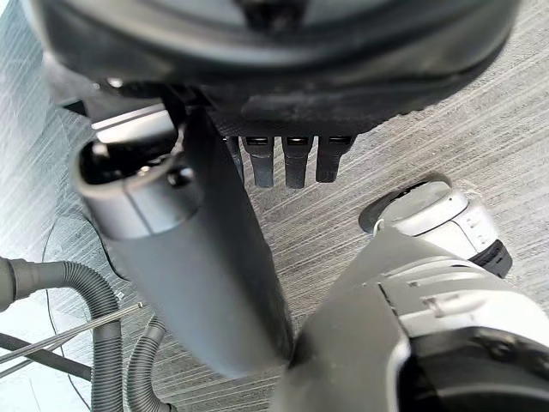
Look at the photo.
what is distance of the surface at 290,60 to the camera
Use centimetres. 4.4 centimetres
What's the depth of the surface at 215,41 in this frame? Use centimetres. 4.0 centimetres
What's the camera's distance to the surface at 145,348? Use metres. 0.496 metres
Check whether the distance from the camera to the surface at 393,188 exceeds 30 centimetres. Yep
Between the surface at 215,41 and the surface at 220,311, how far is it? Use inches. 2.1 inches
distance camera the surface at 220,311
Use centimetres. 5.9 centimetres
